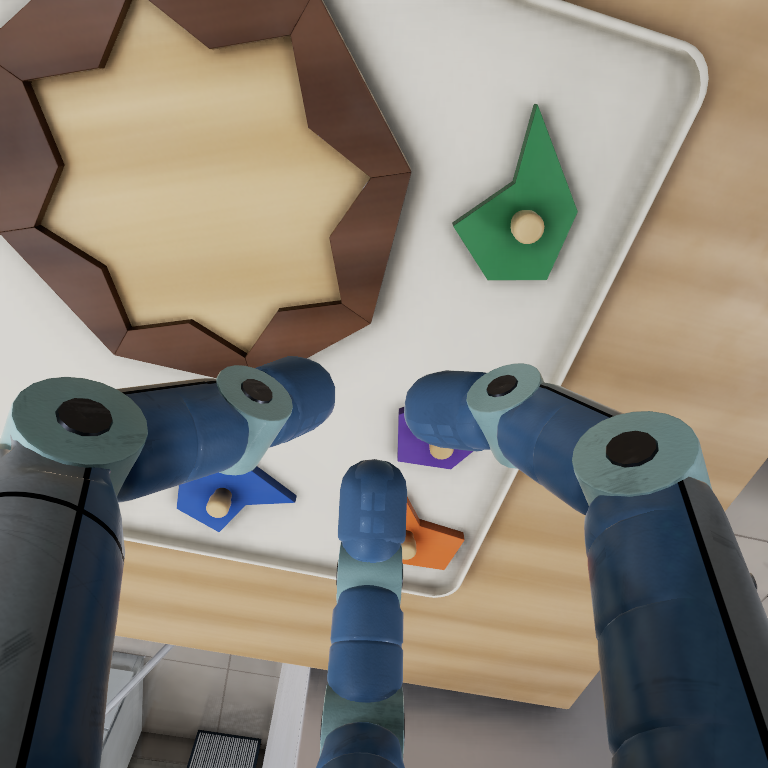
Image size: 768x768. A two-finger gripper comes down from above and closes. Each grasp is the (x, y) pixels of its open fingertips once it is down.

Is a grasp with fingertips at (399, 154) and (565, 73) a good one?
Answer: No

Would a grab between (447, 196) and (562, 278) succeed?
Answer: Yes

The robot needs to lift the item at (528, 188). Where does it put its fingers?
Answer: [[467, 282], [580, 156]]

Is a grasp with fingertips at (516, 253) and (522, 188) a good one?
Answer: Yes

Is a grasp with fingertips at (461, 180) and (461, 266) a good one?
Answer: No

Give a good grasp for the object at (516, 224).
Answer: [[493, 245], [555, 196]]

